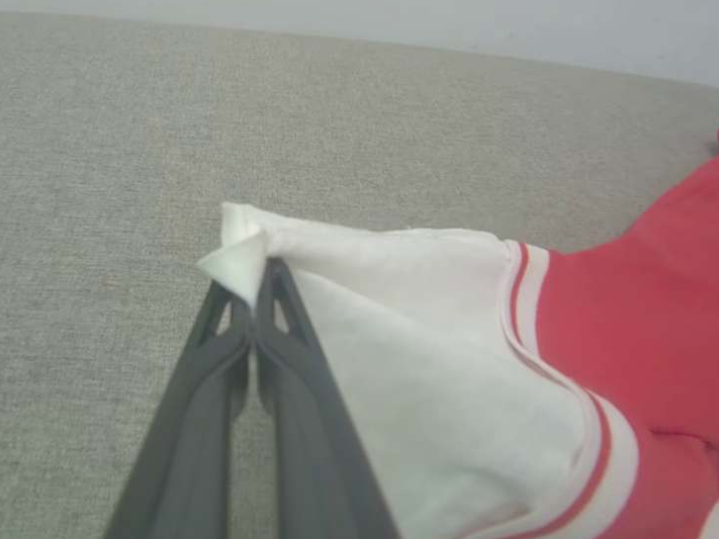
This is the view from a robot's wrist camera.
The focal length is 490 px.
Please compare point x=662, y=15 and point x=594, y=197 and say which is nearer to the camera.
point x=594, y=197

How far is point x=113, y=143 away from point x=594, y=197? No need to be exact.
approx. 272 mm

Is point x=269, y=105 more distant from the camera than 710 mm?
no

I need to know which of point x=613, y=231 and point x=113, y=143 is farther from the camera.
point x=613, y=231

